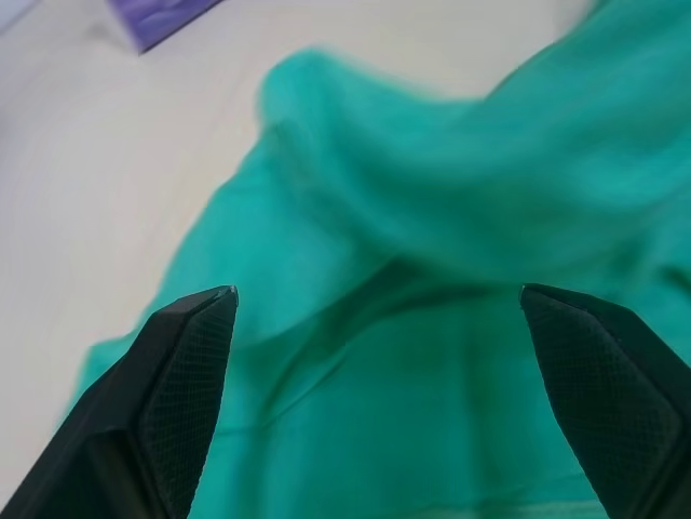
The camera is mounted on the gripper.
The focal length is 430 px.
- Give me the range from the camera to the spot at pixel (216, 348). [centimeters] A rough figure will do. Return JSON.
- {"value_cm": 9}
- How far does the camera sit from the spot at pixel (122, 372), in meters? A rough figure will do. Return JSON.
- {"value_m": 0.07}
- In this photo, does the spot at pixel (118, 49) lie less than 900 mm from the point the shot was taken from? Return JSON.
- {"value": true}
